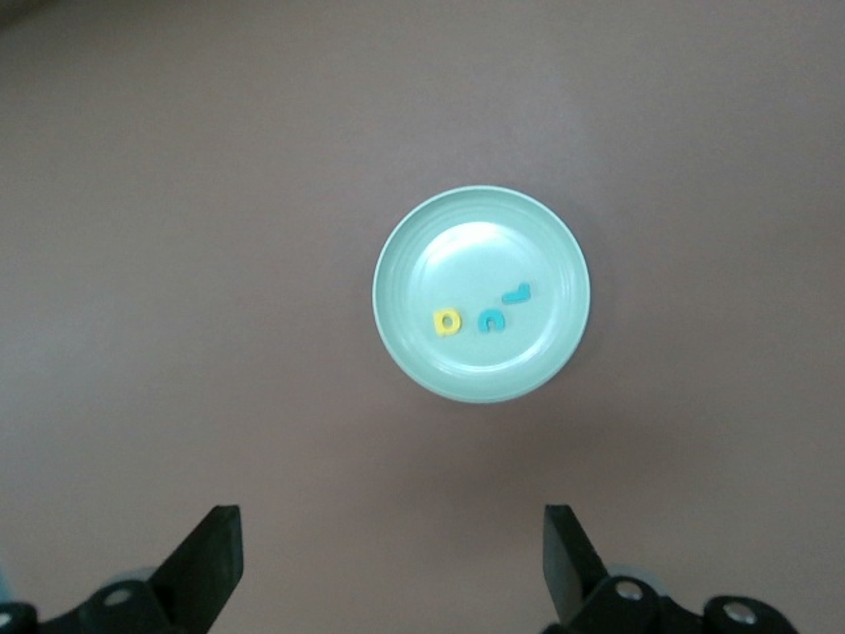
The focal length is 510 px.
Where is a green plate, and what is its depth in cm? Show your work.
Position in the image: (482, 278)
Endpoints: (372, 294), (589, 294)
Span in pixels = 589 - 372 = 217 px
Actual span ~ 19.7 cm
Distance from the camera = focal length * actual span / span in pixels = 510 * 19.7 / 217 = 46.3 cm
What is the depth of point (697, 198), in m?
0.458
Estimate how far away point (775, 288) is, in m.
0.458
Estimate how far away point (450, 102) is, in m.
0.477
